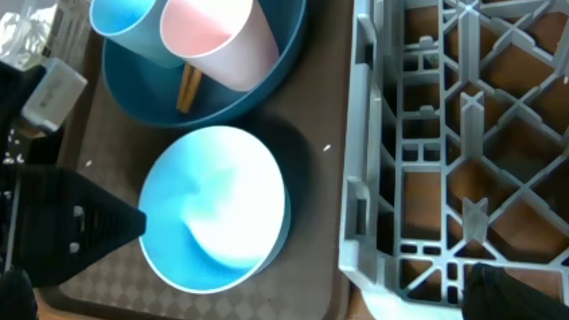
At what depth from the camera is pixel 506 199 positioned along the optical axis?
11.01 inches

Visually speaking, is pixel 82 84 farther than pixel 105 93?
No

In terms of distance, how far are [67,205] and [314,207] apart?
6.71 inches

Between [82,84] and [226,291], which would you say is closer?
[82,84]

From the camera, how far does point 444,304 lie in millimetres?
263

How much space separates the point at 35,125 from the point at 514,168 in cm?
28.9

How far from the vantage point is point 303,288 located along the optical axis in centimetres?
31.4

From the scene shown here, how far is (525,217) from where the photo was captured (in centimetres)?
27.7

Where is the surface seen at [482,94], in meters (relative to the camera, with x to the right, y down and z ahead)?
(0.126, -0.042, 0.292)

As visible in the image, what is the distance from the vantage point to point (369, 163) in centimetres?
24.8

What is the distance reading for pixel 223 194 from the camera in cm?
35.2

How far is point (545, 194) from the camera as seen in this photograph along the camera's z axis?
275 mm

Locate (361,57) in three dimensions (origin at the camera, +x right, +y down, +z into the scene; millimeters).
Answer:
(43, -58, 250)

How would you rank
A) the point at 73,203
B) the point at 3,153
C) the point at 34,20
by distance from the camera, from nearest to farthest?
the point at 3,153 → the point at 73,203 → the point at 34,20

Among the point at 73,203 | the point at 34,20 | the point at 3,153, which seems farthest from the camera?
the point at 34,20

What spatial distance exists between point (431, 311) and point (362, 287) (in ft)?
0.132

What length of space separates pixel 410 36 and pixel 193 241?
23.3 centimetres

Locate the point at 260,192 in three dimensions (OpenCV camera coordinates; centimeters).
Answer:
(-2.0, 2.5, 34.0)

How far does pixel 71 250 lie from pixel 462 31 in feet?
0.830

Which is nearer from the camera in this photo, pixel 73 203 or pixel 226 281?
pixel 73 203

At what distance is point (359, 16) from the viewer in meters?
0.249

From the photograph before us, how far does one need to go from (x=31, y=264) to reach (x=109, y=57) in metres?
0.231

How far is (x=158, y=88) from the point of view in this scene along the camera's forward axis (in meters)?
0.405
